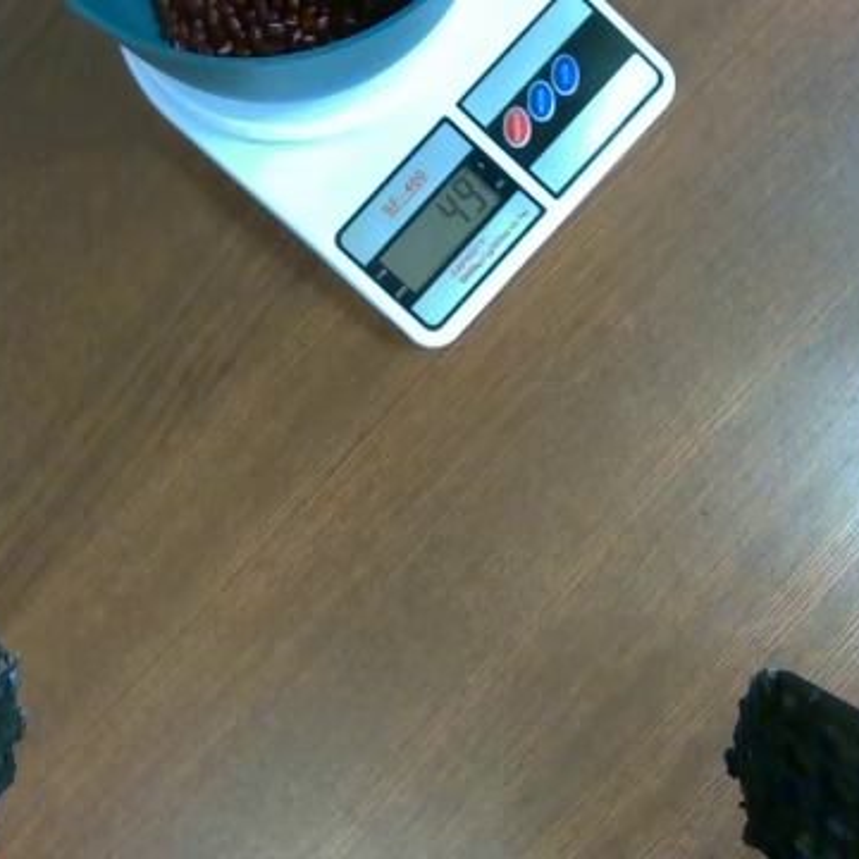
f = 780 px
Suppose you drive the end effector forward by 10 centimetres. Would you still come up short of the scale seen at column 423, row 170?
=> yes
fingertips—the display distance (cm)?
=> 24.9 centimetres
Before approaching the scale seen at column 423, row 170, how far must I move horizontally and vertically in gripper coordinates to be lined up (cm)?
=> right: 1.3 centimetres and up: 3.0 centimetres
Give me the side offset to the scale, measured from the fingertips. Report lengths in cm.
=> right: 1.3 centimetres
